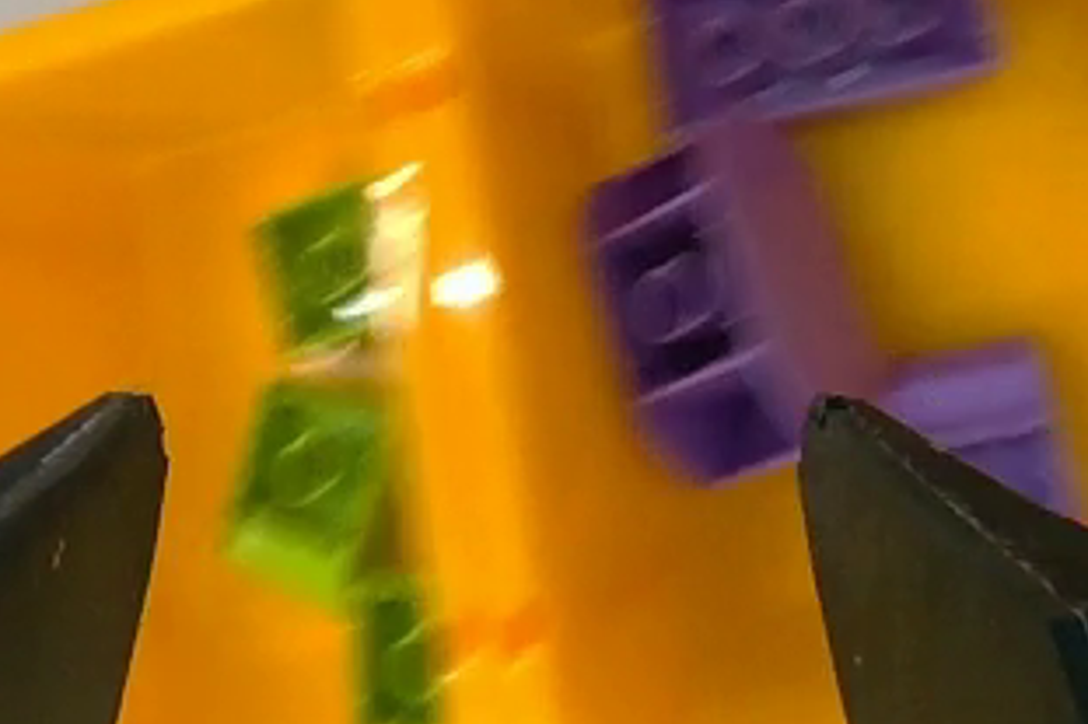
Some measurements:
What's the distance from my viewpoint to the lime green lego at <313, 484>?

293 millimeters

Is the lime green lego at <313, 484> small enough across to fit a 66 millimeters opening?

yes

